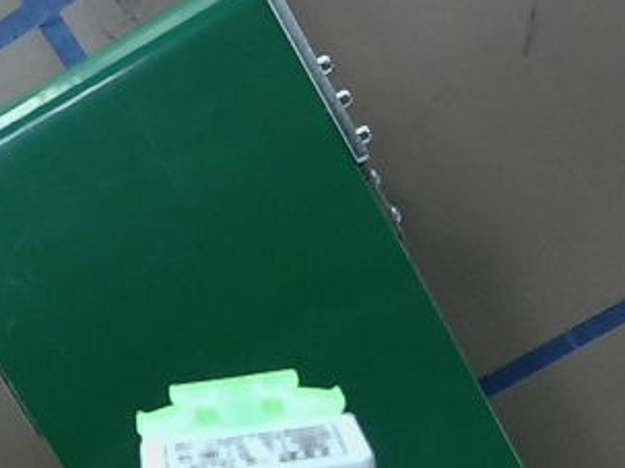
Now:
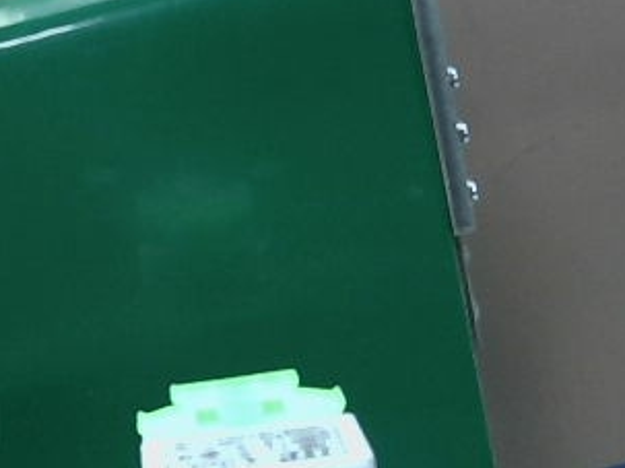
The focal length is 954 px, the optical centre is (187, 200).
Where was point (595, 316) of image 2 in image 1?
[527, 208]
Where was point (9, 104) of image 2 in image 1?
[47, 156]
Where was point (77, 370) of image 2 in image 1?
[136, 318]
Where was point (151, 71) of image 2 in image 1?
[128, 111]
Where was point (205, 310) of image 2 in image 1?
[207, 256]
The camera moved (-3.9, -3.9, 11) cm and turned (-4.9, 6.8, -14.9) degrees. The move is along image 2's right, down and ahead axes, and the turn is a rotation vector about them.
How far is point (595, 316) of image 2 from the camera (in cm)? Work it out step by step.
Match in image 1: (527, 208)
Lens distortion: small
With the camera's turn undone = (527, 208) rotated by (4.9, -6.8, 14.9) degrees = (402, 198)
Disparity in x = 402 − 595 = -193 px
Pixels from centre = 402 − 187 = 215 px
Depth = (focal length × move right − pixels from centre × move ahead) / disparity = (954 × (-3.9) − 215 × 11) / (-193) = (-3720.6 − 2365) / (-193) = -6085.6 / (-193) = 31.5 cm
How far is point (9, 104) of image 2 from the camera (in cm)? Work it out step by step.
Match in image 1: (47, 156)
Lens distortion: small
With the camera's turn undone = (47, 156) rotated by (4.9, -6.8, 14.9) degrees = (-44, 22)
Disparity in y = 22 − 104 = -82 px
Pixels from centre = 22 − 200 = -178 px
Depth = (focal length × move down − pixels from centre × move ahead) / disparity = (954 × (-3.9) − (-178) × 11) / (-82) = (-3720.6 − (-1958)) / (-82) = -1762.6 / (-82) = 21.5 cm
